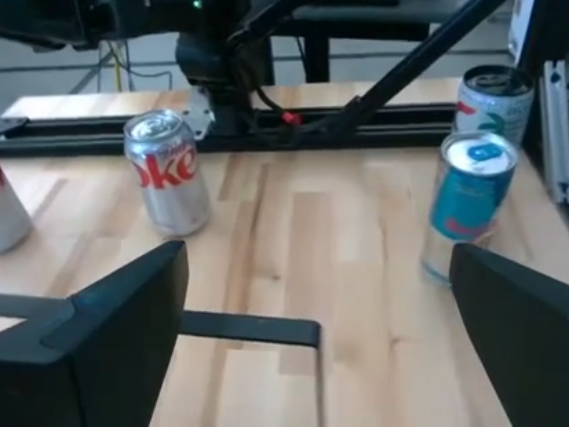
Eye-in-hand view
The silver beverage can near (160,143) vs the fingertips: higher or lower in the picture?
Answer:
higher
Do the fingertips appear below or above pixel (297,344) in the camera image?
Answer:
above
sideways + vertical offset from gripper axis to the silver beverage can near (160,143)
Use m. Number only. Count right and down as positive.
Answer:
(-0.118, 0.048)
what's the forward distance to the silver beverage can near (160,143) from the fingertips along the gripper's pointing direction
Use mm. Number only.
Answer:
291
